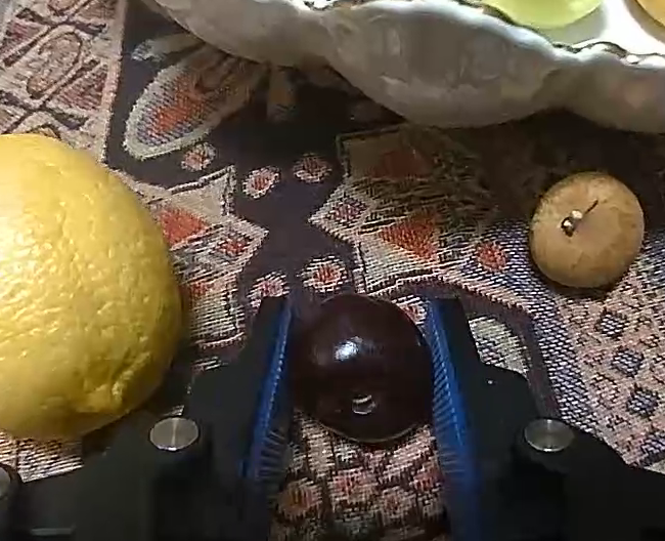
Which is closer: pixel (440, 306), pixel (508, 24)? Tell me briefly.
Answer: In the depth comparison of pixel (440, 306) and pixel (508, 24), the closer one is pixel (508, 24).
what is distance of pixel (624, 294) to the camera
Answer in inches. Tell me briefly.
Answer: The estimated depth of pixel (624, 294) from the camera is 5.3 in.
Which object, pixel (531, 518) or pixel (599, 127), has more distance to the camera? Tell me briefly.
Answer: Ranking pixel (531, 518) and pixel (599, 127) by depth, the farther comes out as pixel (599, 127).
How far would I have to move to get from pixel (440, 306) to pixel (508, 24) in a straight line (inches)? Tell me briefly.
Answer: Measured point to point, pixel (440, 306) and pixel (508, 24) are 2.1 in apart.
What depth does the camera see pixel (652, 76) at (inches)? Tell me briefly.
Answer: Along the camera's viewing axis, pixel (652, 76) is 3.8 in out.
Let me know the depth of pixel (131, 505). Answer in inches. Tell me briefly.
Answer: Seen from the camera, pixel (131, 505) lies at a depth of 2.7 in.
